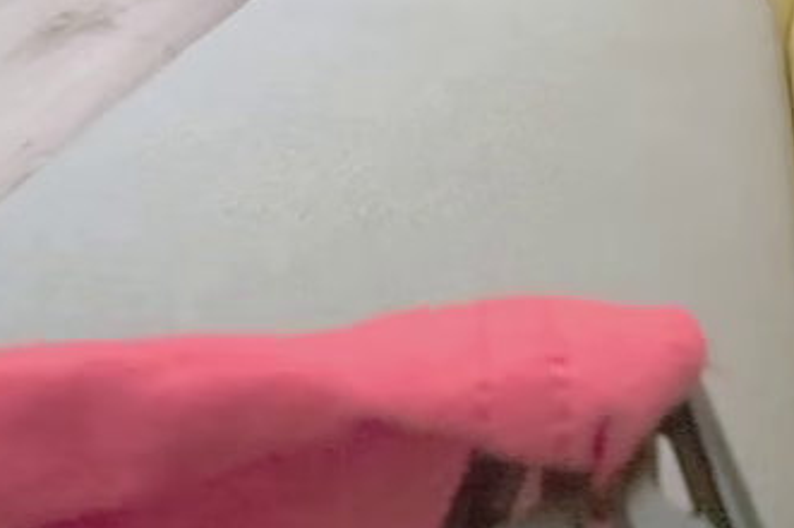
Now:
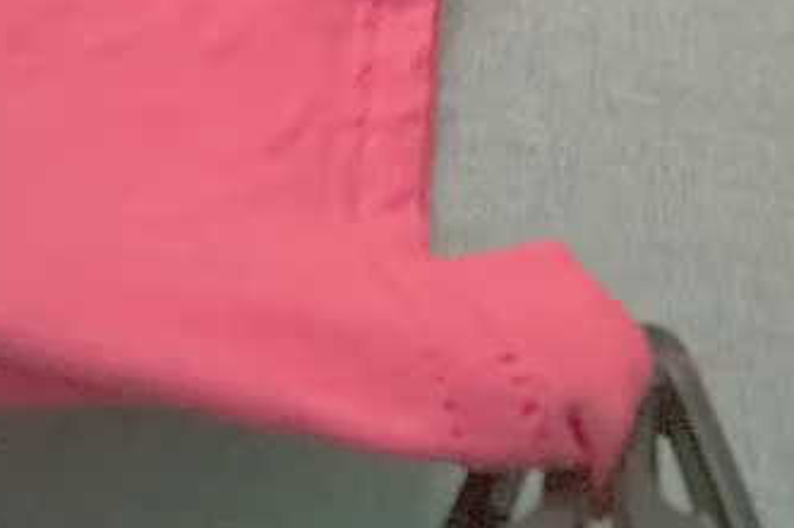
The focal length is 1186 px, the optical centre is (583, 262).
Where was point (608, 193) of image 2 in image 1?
out of view
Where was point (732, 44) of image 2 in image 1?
out of view
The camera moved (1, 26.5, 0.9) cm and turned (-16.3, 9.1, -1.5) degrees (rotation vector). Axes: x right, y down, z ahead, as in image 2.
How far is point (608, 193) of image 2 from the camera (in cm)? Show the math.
Same point in image 1: out of view, so can't triangulate
Depth ≈ 24.3 cm
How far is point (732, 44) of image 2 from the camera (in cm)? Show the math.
Same point in image 1: out of view, so can't triangulate
Depth ≈ 29.5 cm
